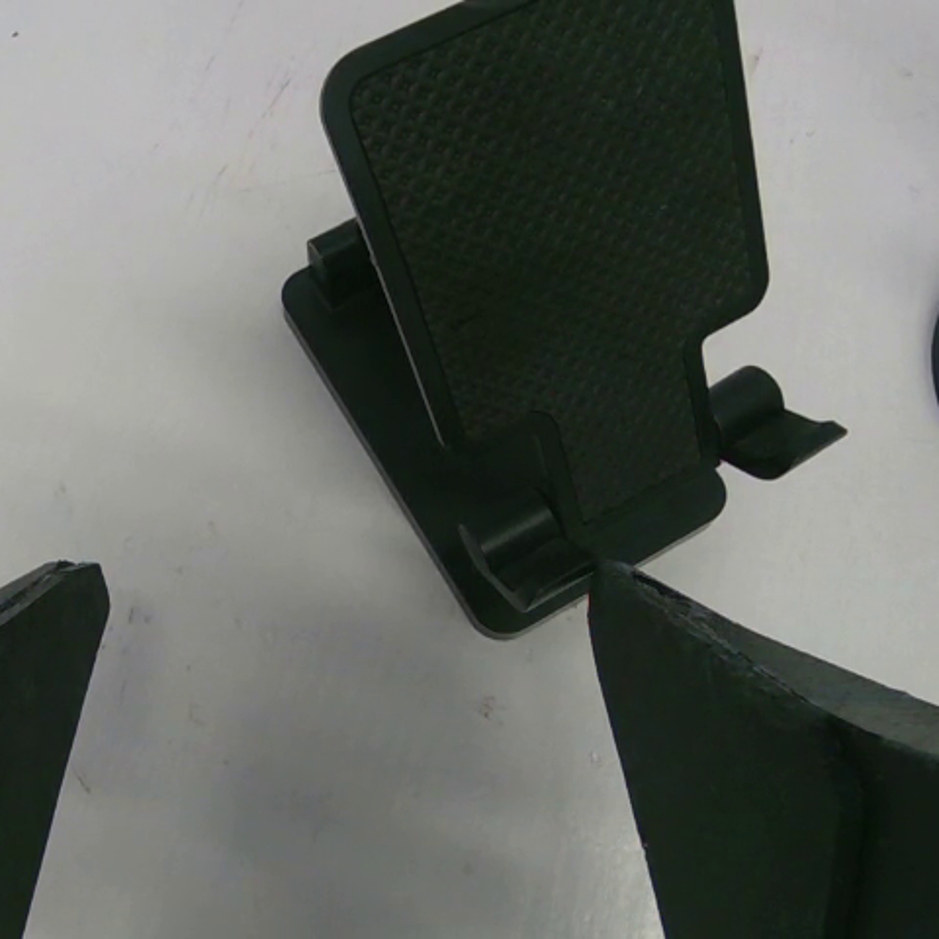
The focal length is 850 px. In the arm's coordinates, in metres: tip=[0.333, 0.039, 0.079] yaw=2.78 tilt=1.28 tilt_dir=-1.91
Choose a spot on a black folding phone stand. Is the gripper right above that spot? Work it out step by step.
Black folding phone stand: at (505, 308)
Spot straight below the gripper: (363, 660)
Offset right in the picture ≈ 0.030 m
Offset up in the picture ≈ 0.043 m
Picture right, in the arm's axes = (cos(yaw), sin(yaw)) = (cos(2.78), sin(2.78)) = (-0.935, 0.354)
Picture up, in the arm's axes = (-sin(yaw), cos(yaw)) = (-0.354, -0.935)
Move = offset right * picture right + offset up * picture up = 0.030 * (-0.935, 0.354) + 0.043 * (-0.354, -0.935) = (-0.043, -0.030) m
Target = tip + move = (0.333, 0.039) + (-0.043, -0.030) = (0.290, 0.009) m
Length of the move = sqrt((-0.043)^2 + (-0.030)^2) = 0.052 m
Lined up (within 0.02 m)? 0.052 >= 0.02, so no
